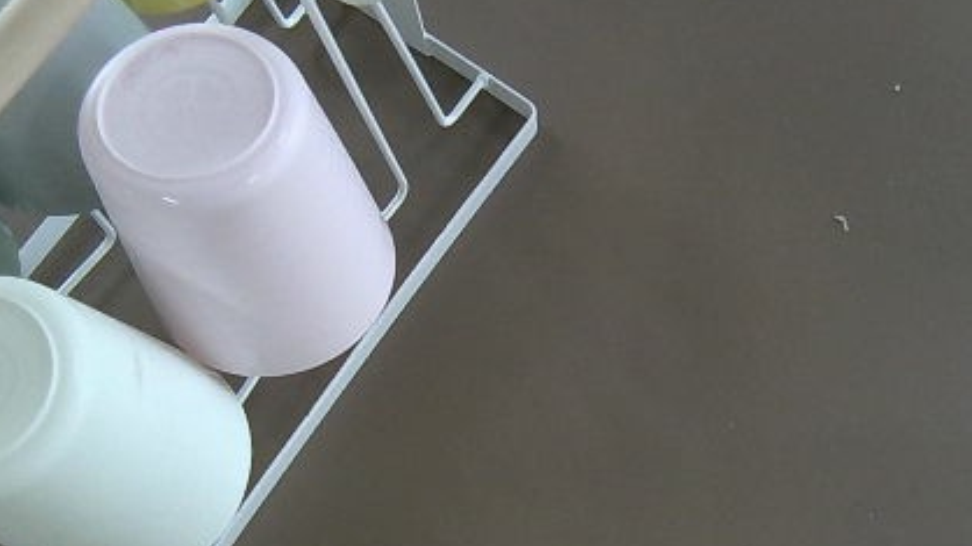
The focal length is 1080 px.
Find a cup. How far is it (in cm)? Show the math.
Pixel: (254, 238)
Edge pixels: (144, 37), (324, 360)
Size in the image = √((324 - 144)² + (360 - 37)²) = 370 px
Physical size ≈ 10.0 cm
Distance = focal length × physical size / size in the image = 1080 × 10.0 / 370 = 29.2 cm
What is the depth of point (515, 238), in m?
0.435
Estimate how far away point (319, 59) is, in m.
0.448
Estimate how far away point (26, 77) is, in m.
0.267
